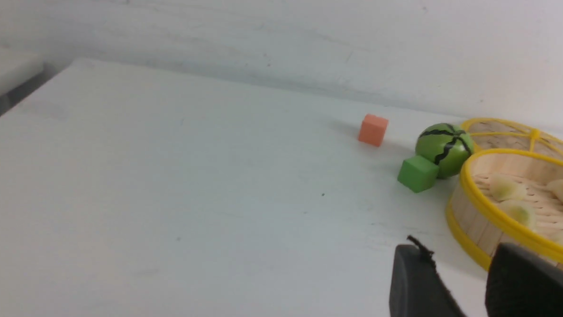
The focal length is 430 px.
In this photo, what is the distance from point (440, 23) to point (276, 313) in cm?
61.1

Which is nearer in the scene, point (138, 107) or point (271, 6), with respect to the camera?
point (138, 107)

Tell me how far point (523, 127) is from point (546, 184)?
21.5 cm

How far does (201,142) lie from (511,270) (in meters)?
0.506

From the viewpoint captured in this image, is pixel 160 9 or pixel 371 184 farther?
pixel 160 9

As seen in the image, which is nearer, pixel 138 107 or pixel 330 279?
pixel 330 279

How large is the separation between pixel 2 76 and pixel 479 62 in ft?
2.651

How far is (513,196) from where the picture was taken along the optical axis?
49.3 cm

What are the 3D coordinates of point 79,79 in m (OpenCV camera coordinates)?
(-0.317, -0.124, 0.688)

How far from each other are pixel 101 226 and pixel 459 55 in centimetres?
66.8

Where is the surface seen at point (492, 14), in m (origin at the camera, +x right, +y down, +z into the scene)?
(0.365, -0.248, 0.740)

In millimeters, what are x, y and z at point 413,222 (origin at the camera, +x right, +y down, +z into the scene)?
(155, 75, 495)

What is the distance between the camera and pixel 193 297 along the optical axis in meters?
0.353

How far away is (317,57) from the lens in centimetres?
79.5

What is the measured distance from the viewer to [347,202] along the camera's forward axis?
508mm

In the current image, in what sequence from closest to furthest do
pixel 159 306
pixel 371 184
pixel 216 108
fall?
pixel 159 306 → pixel 371 184 → pixel 216 108

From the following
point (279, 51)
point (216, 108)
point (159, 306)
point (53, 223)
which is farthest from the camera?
point (279, 51)

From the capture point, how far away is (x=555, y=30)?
74.7 centimetres

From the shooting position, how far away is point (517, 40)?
2.495 ft

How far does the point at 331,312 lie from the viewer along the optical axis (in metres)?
0.362

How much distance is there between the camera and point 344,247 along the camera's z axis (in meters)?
0.437

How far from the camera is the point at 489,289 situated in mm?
111

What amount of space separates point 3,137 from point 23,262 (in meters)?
0.220
